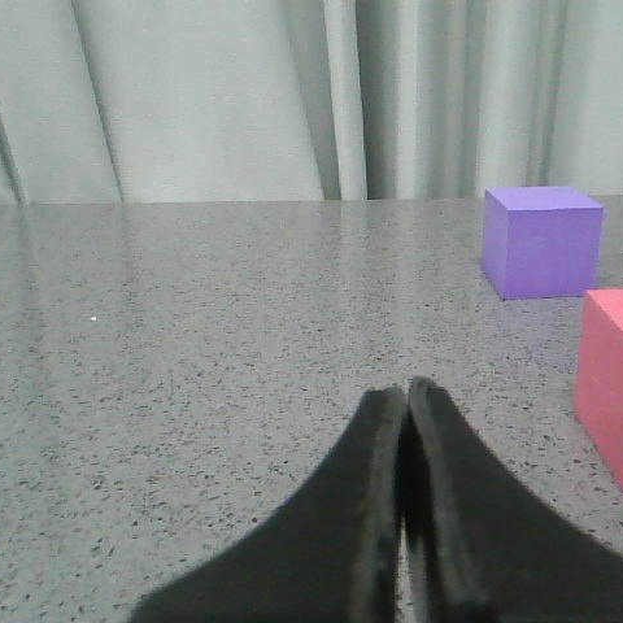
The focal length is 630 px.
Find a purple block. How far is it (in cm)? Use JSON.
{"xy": [541, 230], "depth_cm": 39.4}
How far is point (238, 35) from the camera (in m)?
0.590
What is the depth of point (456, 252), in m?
0.499
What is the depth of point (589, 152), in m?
0.670
